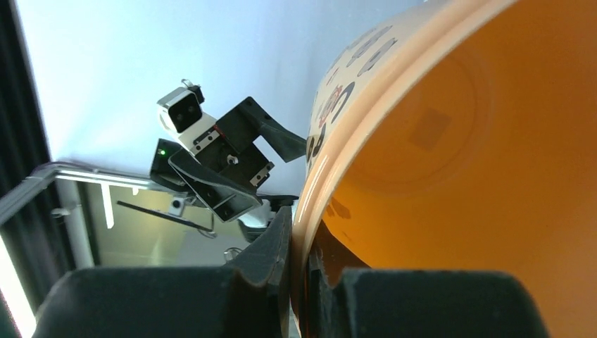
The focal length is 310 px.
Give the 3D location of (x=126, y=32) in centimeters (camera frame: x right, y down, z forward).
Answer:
(-40.0, -32.0, 68.8)

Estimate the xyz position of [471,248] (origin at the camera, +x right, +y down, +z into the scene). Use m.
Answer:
(0.107, 0.048, 0.190)

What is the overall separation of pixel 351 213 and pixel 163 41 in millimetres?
700

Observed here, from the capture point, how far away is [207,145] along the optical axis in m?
0.381

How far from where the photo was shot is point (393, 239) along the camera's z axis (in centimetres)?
19.2

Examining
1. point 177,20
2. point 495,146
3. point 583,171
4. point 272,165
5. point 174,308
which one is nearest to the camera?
point 174,308

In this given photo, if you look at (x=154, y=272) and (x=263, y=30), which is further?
(x=263, y=30)

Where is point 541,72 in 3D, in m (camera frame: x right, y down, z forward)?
(0.129, -0.054, 0.162)

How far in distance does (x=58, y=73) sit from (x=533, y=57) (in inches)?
37.20

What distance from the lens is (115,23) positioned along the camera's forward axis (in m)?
0.679

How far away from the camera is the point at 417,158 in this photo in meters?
0.205

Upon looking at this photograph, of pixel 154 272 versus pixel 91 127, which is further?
pixel 91 127

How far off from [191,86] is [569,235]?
1.264ft

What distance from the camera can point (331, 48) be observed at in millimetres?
707

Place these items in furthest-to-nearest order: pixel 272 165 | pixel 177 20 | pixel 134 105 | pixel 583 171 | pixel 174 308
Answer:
pixel 134 105, pixel 177 20, pixel 272 165, pixel 583 171, pixel 174 308

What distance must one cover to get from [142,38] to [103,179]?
0.430 meters

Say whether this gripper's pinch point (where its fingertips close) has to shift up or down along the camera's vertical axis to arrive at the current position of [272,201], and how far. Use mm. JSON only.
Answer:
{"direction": "down", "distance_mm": 50}

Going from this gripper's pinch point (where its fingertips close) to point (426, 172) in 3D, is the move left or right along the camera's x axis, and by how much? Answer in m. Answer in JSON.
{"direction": "right", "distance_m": 0.086}

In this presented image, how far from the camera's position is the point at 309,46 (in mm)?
704

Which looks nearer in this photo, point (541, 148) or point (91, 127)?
point (541, 148)

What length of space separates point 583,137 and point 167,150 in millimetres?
419

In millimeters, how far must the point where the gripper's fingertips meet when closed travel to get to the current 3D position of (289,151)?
250

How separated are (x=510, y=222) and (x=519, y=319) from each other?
0.192 metres

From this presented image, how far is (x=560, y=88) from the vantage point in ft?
0.527

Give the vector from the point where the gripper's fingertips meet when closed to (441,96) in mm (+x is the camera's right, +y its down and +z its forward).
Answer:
(88, -66, 40)

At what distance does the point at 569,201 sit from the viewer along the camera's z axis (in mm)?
173

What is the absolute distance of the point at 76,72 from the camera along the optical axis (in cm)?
73.9
